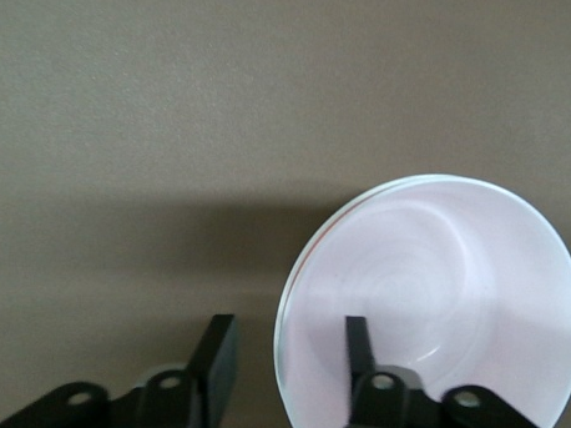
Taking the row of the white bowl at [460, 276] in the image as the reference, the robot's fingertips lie below it.
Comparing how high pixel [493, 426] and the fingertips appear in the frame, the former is lower.
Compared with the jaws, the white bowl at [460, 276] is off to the right.
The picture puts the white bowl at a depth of 8.1 inches.
